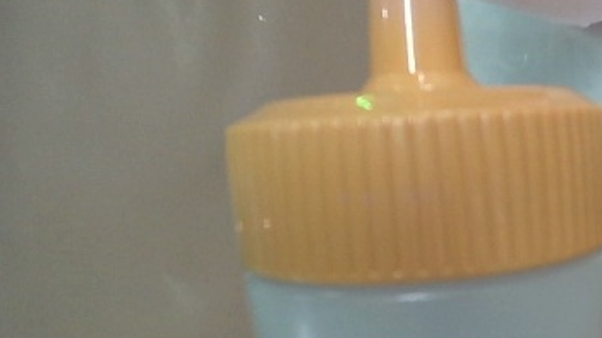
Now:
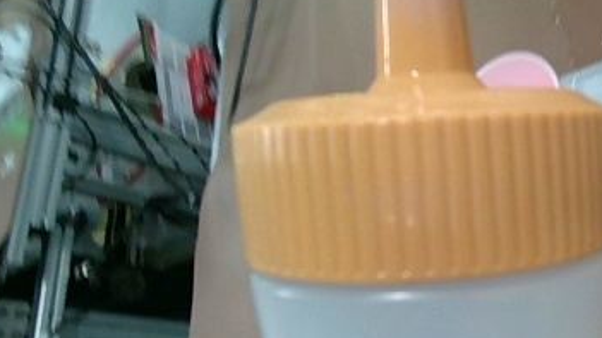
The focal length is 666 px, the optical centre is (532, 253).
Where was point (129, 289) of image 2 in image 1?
out of view
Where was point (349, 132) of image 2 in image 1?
moved
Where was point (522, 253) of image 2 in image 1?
moved
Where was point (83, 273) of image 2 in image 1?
out of view
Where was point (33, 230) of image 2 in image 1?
out of view
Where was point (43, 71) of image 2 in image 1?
out of view
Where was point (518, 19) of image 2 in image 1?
out of view
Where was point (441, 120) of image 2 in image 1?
moved
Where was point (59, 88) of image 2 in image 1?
out of view
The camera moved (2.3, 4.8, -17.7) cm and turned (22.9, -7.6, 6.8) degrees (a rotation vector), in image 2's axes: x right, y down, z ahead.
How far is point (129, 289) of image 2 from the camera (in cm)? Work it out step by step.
Match in image 1: out of view, so can't triangulate
Depth ≈ 135.2 cm
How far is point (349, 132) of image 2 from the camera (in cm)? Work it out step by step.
Match in image 1: it moved, so can't triangulate
Depth ≈ 7.3 cm
